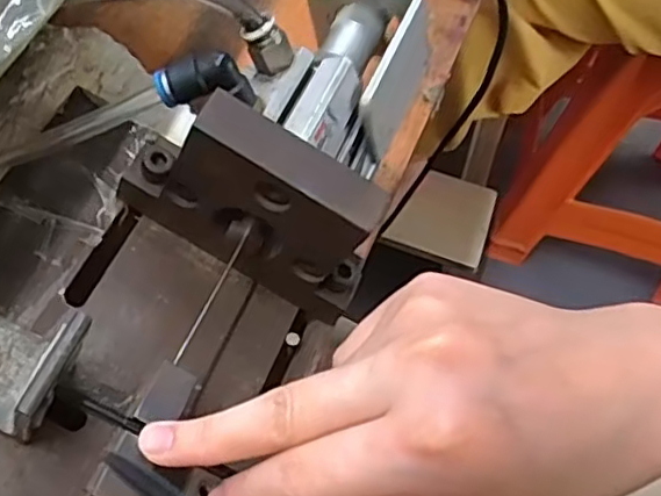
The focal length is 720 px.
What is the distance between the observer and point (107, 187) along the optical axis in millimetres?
286

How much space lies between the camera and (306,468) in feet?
0.64

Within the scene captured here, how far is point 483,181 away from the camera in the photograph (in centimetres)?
113.0

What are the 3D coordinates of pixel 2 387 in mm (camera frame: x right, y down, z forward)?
(-114, 48, 235)

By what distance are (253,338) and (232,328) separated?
0.43 inches

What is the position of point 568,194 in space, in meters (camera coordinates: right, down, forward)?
(0.347, -0.078, 1.121)

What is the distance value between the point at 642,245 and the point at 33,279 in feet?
3.55

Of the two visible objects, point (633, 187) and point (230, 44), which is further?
point (633, 187)

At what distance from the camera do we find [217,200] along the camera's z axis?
0.26m

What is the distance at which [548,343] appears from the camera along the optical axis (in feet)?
0.67

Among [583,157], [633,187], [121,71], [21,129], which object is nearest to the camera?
[21,129]

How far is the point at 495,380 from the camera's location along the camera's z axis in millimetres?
187

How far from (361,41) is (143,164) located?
11.9 centimetres

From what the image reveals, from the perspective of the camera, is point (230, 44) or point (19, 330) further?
point (230, 44)

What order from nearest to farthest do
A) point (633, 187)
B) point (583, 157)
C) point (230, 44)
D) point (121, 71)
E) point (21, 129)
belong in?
point (21, 129)
point (121, 71)
point (230, 44)
point (583, 157)
point (633, 187)

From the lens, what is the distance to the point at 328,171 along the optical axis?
9.75 inches

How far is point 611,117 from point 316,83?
799 mm

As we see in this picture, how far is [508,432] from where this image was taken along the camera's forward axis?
0.603ft

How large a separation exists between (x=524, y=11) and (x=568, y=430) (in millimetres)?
618

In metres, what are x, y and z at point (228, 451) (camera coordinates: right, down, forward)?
(-0.031, 0.061, 0.210)

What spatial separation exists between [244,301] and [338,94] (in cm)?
9.0

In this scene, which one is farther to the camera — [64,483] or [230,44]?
[230,44]

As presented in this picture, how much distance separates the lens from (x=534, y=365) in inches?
7.73
